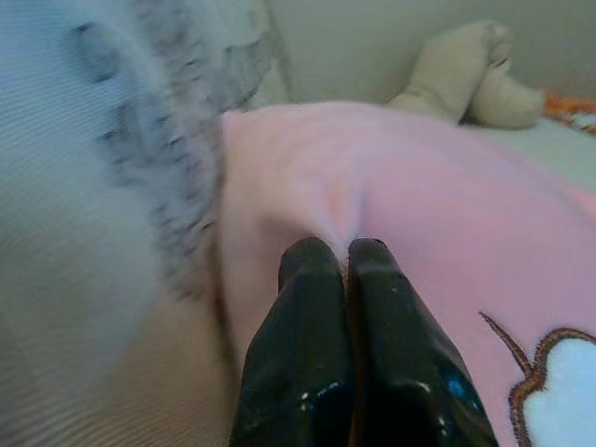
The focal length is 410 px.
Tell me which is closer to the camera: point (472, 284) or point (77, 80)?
point (472, 284)

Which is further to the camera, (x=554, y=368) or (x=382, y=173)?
(x=382, y=173)

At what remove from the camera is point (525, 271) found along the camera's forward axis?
12.2 cm

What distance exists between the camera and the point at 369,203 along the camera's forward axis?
0.386ft

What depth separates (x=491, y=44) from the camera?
1.036m

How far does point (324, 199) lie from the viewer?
4.45 inches

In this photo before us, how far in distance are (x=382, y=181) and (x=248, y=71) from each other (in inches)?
24.91

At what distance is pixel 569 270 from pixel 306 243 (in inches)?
3.64

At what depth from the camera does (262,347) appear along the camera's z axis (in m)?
0.066

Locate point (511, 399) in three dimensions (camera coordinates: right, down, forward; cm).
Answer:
(4.9, 4.0, 9.3)

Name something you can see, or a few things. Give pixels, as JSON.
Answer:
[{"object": "beige soft toy", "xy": [476, 70]}]

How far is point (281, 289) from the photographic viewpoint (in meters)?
0.081

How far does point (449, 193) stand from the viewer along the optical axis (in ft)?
0.431

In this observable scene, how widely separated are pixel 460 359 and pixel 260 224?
0.078 meters

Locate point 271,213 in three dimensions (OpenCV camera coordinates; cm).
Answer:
(-0.8, -0.3, 12.3)

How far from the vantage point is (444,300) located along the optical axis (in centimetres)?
10.7
